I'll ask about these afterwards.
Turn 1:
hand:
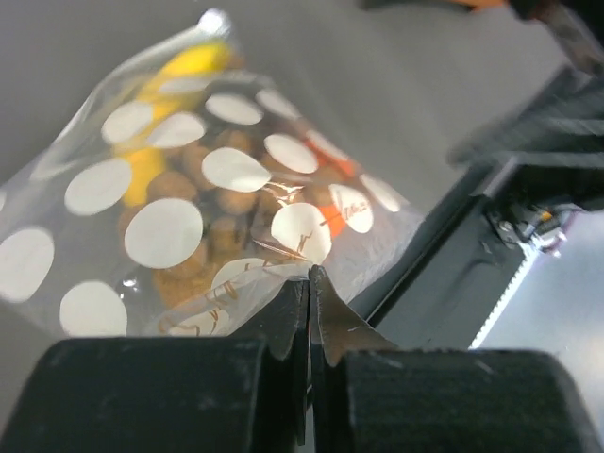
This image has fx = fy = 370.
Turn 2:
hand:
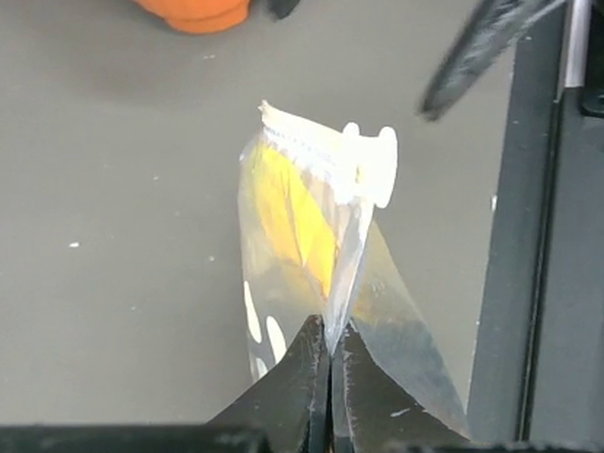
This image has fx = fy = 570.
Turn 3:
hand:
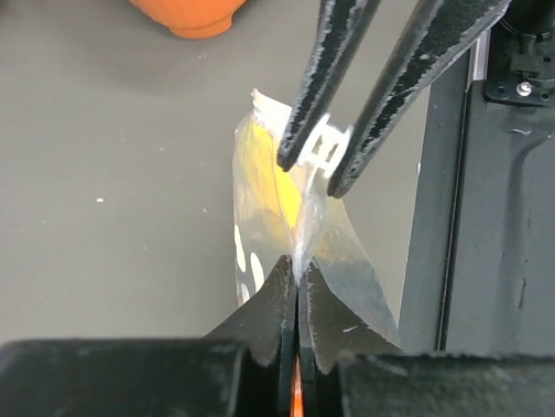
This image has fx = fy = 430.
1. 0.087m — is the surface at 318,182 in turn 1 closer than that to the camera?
nope
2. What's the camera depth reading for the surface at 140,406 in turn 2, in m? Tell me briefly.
About 0.390m from the camera.
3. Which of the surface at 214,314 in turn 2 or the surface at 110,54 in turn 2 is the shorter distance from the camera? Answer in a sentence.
The nearer one is the surface at 214,314 in turn 2.
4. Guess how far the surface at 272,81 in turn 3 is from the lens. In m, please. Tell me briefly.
Close to 0.445m.
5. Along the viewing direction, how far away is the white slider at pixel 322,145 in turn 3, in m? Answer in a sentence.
The camera is 0.112m from the white slider at pixel 322,145 in turn 3.
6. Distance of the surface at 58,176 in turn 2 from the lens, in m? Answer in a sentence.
It's about 0.454m away.
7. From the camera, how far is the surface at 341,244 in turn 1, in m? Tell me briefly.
Roughly 0.166m from the viewpoint.
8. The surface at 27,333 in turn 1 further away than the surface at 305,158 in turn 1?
yep
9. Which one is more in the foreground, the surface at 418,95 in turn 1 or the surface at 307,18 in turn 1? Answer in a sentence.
The closer one is the surface at 307,18 in turn 1.
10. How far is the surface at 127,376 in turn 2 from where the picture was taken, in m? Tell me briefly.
0.398m.
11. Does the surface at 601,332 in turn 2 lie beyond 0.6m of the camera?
nope
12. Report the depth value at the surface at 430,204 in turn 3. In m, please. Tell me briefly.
Close to 0.399m.
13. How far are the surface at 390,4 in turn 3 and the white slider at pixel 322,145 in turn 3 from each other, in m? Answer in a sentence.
That's roughly 0.412m.
